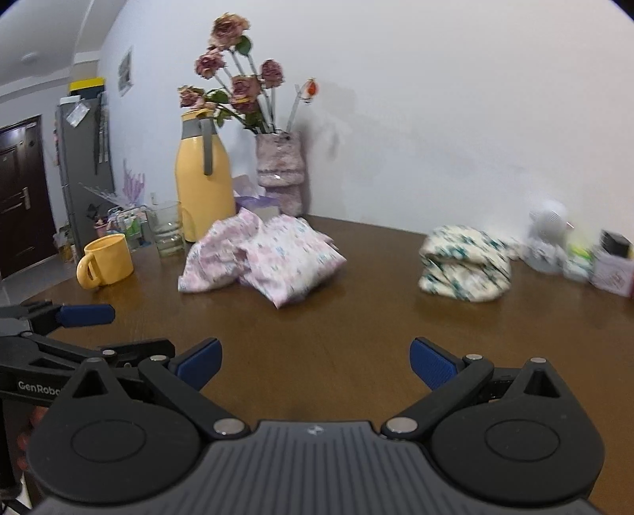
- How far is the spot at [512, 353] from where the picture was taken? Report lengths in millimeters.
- 274 mm
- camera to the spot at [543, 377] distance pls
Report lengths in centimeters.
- 6.7 cm
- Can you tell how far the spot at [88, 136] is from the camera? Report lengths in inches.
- 78.1 in
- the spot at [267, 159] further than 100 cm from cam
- no
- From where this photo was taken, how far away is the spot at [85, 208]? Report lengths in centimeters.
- 202.6 cm
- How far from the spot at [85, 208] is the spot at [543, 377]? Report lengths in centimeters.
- 297.4 cm
